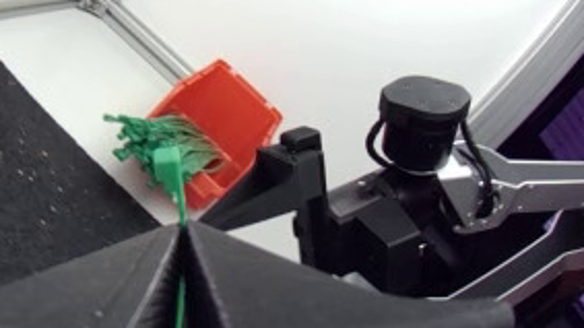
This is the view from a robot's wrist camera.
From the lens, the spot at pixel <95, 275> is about 6.0 cm away.
